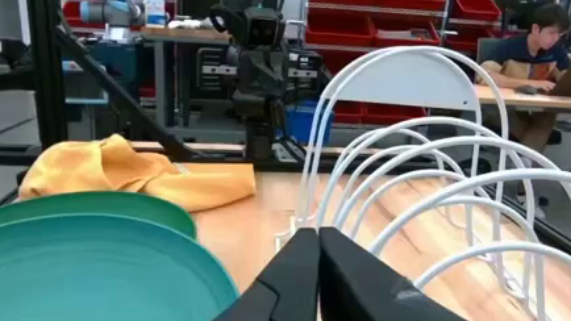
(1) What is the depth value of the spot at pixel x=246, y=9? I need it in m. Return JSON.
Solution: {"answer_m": 0.639}
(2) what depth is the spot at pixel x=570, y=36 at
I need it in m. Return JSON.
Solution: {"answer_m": 2.900}
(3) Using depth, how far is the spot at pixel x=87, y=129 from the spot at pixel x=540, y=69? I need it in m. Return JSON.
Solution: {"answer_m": 2.982}
